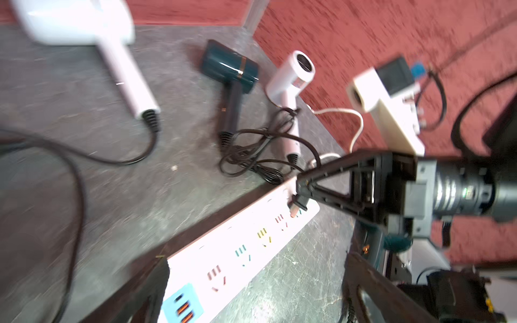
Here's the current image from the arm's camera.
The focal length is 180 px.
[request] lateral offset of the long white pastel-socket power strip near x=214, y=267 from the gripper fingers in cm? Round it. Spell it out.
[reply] left by five centimetres
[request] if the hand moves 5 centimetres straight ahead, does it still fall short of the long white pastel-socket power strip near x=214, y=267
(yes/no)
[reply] yes
